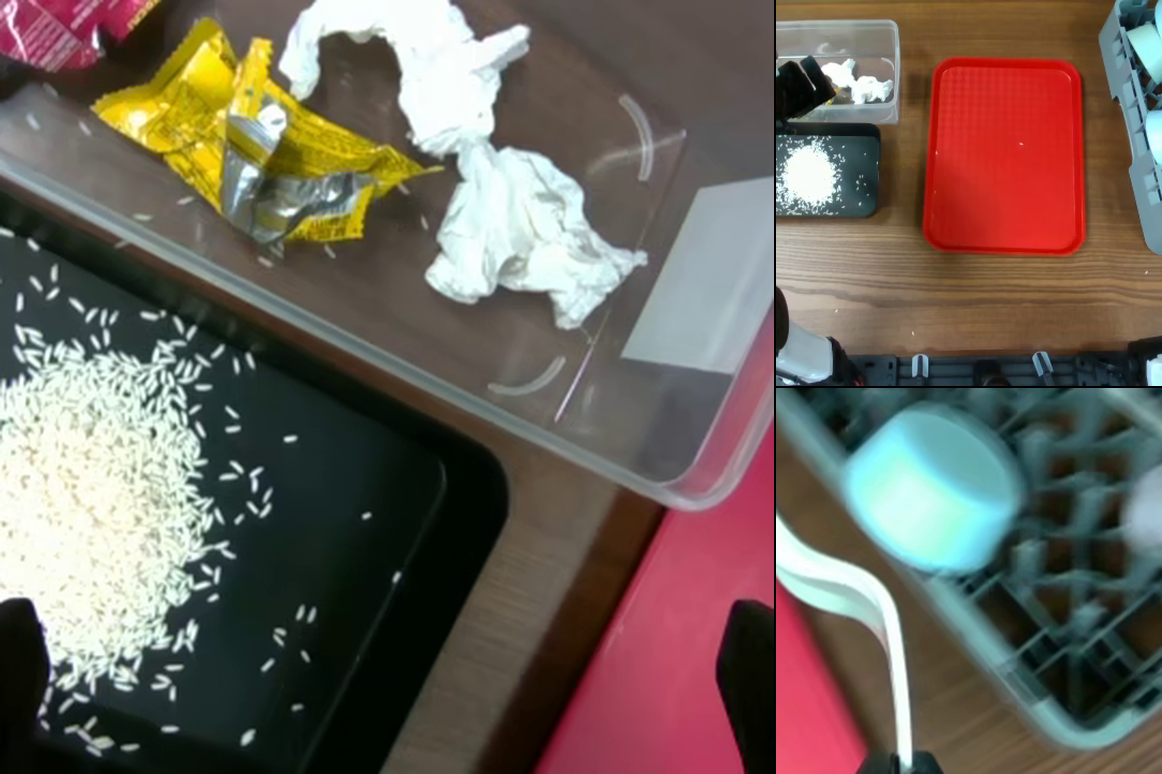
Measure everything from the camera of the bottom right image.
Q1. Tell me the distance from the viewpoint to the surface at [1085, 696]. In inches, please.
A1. 16.5 inches

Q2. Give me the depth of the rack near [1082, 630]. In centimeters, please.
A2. 42.8 centimeters

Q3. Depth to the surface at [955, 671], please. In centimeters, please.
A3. 44.1 centimeters

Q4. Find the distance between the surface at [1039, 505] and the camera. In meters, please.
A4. 0.458 meters

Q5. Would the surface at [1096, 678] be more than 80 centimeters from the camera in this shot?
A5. no

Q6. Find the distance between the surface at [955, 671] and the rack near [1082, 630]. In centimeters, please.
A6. 9.7 centimeters

